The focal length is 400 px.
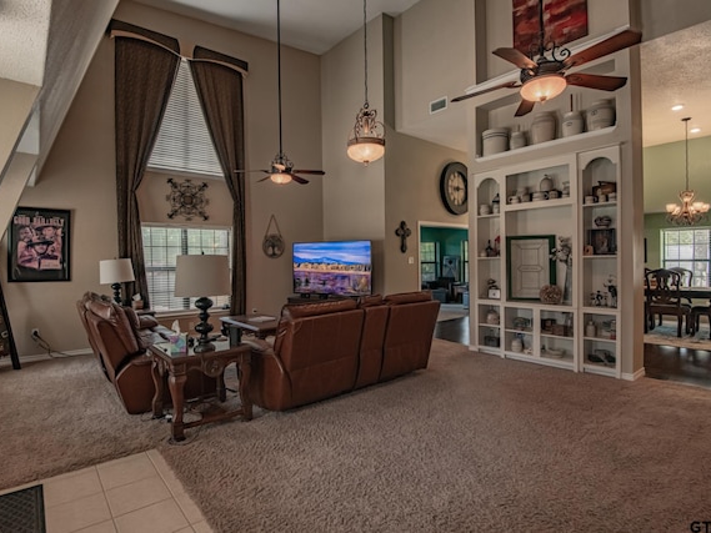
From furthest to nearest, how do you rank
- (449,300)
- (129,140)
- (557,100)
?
(449,300) → (129,140) → (557,100)

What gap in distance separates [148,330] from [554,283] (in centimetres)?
503

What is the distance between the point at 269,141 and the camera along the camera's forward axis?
24.7ft

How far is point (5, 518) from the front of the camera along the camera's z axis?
2.17 metres

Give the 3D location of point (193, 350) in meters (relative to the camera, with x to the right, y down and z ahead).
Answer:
(-1.30, 0.67, 3.23)

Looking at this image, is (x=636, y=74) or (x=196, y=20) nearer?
(x=636, y=74)

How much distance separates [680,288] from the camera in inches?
258

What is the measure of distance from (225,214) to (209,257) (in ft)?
14.0

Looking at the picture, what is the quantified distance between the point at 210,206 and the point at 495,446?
5.86 metres

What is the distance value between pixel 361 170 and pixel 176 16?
3893 mm

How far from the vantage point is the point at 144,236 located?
6391 mm

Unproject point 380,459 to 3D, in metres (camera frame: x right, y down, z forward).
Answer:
(0.16, 1.28, 2.67)

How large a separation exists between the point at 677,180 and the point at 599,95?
593 centimetres

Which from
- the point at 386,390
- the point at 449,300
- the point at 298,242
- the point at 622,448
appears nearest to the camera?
the point at 622,448

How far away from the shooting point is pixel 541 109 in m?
5.10

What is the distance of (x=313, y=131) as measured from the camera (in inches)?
319

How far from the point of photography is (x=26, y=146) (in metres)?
3.83

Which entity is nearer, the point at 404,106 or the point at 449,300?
the point at 404,106

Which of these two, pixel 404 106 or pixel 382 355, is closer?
pixel 382 355

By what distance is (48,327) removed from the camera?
5.57m

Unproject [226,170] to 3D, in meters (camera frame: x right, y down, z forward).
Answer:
(-2.23, -1.66, 6.99)

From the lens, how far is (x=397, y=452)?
2762mm

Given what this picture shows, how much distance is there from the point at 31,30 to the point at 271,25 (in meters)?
6.30
